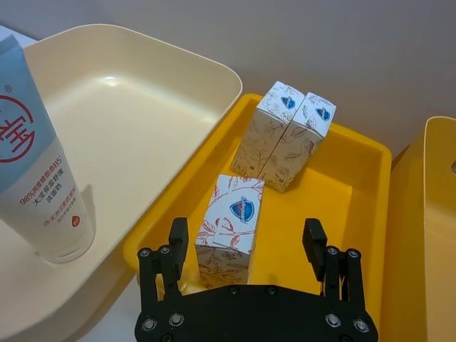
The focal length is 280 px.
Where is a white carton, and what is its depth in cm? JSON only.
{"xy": [306, 131], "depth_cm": 26.1}
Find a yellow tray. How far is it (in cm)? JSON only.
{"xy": [340, 189], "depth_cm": 35.1}
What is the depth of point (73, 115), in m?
0.369
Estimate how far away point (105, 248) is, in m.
0.261
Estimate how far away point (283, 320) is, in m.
0.108
